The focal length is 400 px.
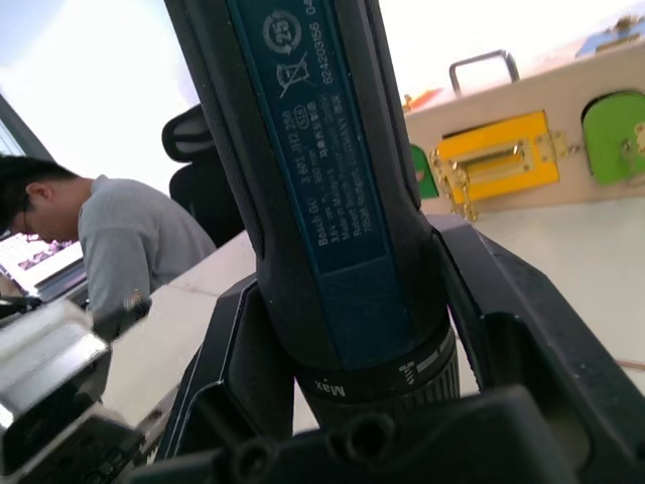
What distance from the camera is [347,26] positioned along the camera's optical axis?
0.058 meters

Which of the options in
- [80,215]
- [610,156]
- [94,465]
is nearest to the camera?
[94,465]

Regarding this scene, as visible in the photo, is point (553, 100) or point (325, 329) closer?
point (325, 329)

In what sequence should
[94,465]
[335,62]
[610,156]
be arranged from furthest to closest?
[610,156] → [94,465] → [335,62]

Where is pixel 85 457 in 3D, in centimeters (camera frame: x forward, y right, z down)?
(15.2, -9.3, 8.5)

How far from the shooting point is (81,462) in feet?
0.496

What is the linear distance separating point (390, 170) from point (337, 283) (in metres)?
0.021

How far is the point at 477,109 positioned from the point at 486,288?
0.379 m

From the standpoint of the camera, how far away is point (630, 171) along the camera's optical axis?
13.72 inches

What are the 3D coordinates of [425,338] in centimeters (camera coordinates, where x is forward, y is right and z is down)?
(7.5, 2.0, 1.9)

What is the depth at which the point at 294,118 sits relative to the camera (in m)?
0.061

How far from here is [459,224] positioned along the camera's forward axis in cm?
7.7

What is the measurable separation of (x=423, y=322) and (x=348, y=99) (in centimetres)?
4.2

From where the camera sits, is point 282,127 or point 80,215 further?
point 80,215

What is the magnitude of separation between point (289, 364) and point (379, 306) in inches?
0.94

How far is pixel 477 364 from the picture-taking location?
2.42 inches

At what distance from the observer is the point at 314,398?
80 mm

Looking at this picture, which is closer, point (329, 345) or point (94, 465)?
point (329, 345)

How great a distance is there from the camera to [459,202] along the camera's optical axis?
427 millimetres

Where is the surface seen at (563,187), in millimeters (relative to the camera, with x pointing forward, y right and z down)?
(380, 234, -51)

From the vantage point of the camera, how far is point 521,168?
0.385 meters

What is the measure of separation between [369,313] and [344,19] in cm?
4.8

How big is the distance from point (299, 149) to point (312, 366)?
4.1cm
